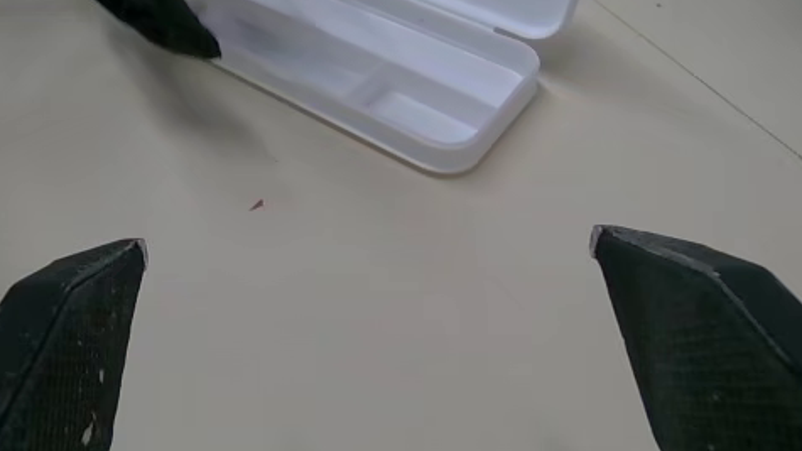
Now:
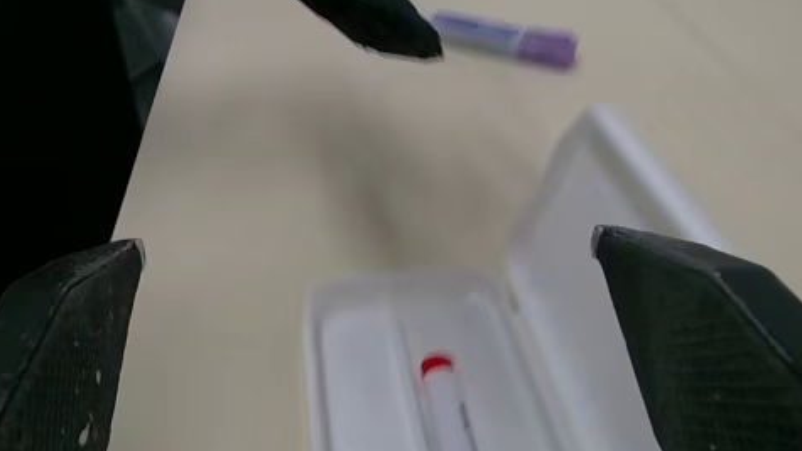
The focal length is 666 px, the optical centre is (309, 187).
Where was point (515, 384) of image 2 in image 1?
[269, 116]
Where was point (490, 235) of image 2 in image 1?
[231, 21]
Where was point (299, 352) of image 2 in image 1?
[83, 144]
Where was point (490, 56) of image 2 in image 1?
out of view
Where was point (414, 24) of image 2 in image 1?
moved
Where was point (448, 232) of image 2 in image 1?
hidden
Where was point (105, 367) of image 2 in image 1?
on the gripper
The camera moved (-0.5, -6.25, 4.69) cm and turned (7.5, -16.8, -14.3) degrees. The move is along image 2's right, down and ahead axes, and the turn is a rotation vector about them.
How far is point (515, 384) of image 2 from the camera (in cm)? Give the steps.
Same point in image 1: (269, 116)
Lens distortion: small
Without the rotation = (269, 116) rotated by (-7.5, 16.8, 14.3) degrees = (474, 219)
Disparity in y = 219 − 384 = -165 px
Pixels from centre = 219 − 187 = 32 px
Depth = (focal length × move down − pixels from centre × move ahead) / disparity = (666 × (-6.25) − 32 × 4.69) / (-165) = (-4162.5 − 150.08) / (-165) = -4312.58 / (-165) = 26.1 cm
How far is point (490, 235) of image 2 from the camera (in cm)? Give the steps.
Same point in image 1: (231, 21)
Lens distortion: small
Without the rotation = (231, 21) rotated by (-7.5, 16.8, 14.3) degrees = (458, 119)
Disparity in y = 119 − 235 = -116 px
Pixels from centre = 119 − 187 = -68 px
Depth = (focal length × move down − pixels from centre × move ahead) / disparity = (666 × (-6.25) − (-68) × 4.69) / (-116) = (-4162.5 − (-318.92)) / (-116) = -3843.58 / (-116) = 33.1 cm
